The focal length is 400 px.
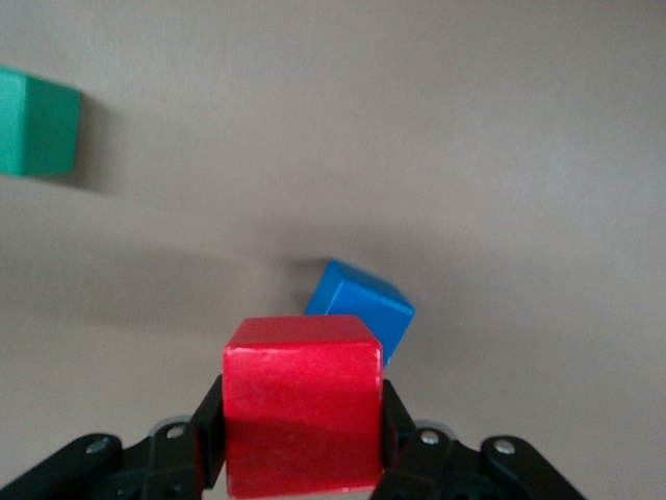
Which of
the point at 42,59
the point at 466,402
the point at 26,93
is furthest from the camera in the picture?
the point at 466,402

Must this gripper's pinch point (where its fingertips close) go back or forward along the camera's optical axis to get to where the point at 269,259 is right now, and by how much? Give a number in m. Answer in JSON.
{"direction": "forward", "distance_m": 0.104}

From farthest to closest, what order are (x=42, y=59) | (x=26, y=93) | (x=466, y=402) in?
1. (x=466, y=402)
2. (x=42, y=59)
3. (x=26, y=93)

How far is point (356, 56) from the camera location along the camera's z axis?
245mm

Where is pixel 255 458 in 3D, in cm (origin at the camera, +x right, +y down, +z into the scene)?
(-2.5, 6.4, 12.4)

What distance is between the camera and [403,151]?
0.26 meters

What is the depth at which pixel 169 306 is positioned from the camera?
10.50 inches

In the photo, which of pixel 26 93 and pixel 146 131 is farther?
pixel 146 131

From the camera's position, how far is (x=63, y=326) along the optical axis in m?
0.26

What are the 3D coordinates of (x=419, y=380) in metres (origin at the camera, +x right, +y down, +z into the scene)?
(0.063, 0.097, 0.303)

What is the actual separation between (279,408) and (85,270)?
0.20m

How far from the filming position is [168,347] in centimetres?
27.3

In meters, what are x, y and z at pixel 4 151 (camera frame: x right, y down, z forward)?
(-0.157, -0.047, 0.189)

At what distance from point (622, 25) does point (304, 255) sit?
25.6cm

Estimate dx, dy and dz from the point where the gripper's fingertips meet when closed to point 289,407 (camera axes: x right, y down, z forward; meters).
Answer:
(-0.003, -0.012, -0.040)

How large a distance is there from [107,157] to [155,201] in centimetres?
3.7

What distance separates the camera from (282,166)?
255 millimetres

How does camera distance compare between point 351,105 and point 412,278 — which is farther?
point 412,278

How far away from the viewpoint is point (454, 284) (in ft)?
0.94

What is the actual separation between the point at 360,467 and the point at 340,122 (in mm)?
196

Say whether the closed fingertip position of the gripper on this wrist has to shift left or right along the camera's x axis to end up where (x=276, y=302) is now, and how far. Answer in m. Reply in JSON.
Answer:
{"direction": "left", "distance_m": 0.030}

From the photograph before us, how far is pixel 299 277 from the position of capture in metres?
0.27

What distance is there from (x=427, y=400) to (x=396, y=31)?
0.847ft

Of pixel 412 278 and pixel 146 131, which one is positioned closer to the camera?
pixel 146 131

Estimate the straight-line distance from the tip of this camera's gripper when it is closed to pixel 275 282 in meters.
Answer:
0.12

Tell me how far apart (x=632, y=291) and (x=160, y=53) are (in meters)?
0.37

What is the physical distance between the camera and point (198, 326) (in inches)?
10.73
